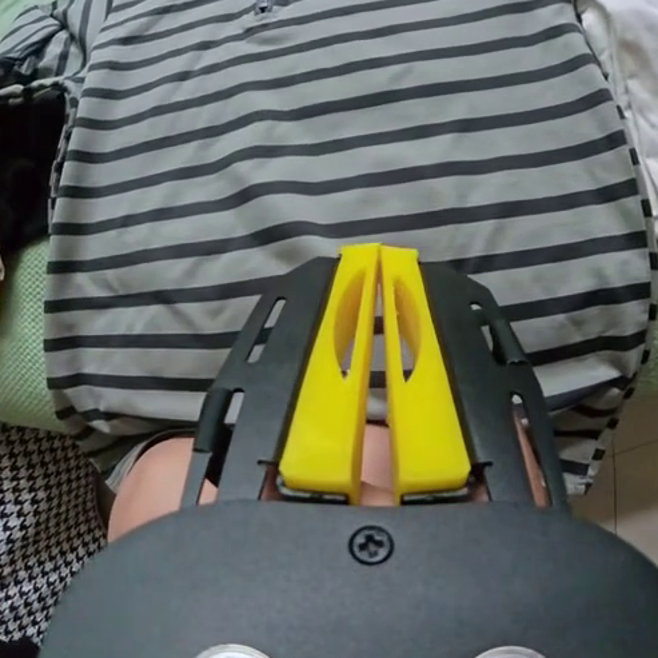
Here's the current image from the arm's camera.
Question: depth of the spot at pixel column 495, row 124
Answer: 22.8 centimeters

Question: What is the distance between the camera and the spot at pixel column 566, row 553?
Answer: 4.4 centimeters

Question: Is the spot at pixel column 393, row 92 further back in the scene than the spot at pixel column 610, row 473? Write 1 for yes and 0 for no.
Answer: 0

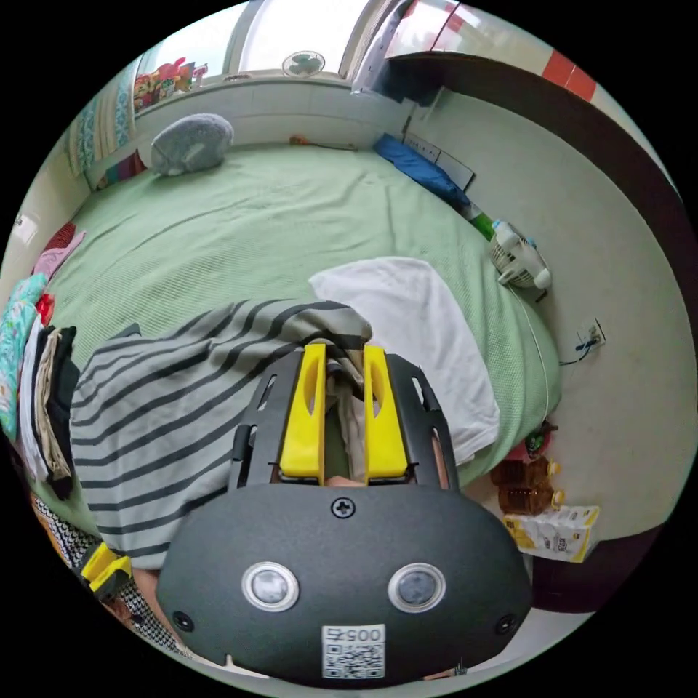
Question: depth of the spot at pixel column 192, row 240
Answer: 33.9 centimeters

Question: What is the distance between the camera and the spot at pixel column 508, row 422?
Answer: 35.4 centimeters

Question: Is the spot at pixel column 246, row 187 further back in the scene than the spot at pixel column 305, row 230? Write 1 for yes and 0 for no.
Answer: 1

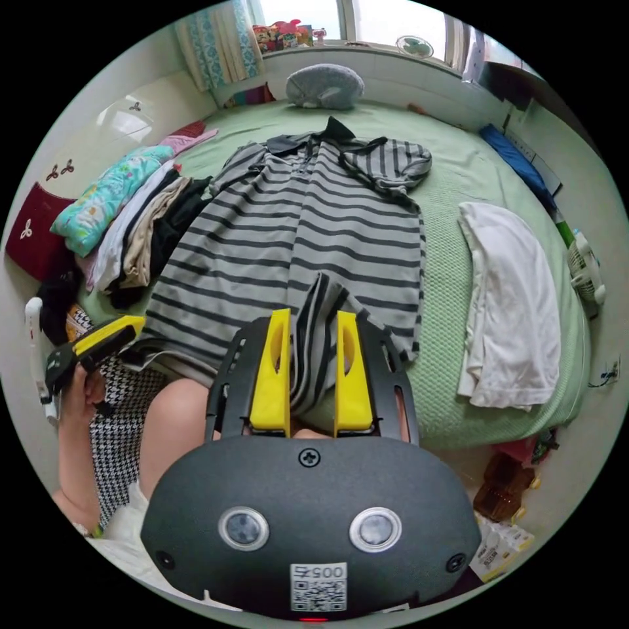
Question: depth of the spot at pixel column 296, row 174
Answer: 34.0 centimeters

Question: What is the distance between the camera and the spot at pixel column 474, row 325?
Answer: 20.4 centimeters

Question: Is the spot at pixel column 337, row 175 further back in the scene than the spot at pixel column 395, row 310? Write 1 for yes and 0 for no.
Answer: 1

